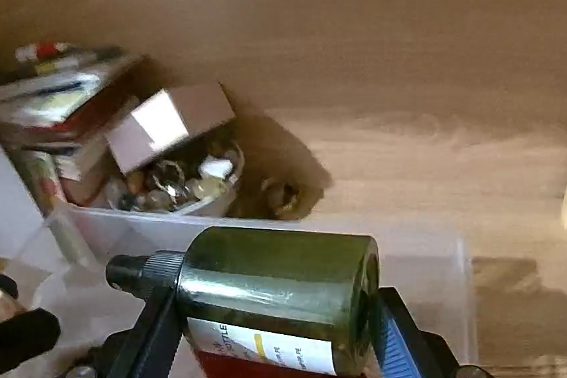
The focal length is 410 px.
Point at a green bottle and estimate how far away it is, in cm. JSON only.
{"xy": [262, 295], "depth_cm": 10.5}
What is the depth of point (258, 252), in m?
0.114
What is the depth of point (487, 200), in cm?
30.6
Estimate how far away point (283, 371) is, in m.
0.148
